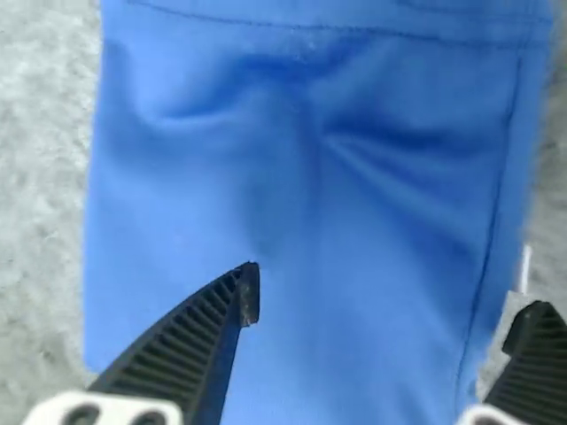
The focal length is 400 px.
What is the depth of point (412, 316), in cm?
14.4
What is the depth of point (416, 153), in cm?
13.6
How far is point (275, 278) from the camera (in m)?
0.15
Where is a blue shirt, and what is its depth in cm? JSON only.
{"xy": [336, 177], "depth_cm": 14.3}
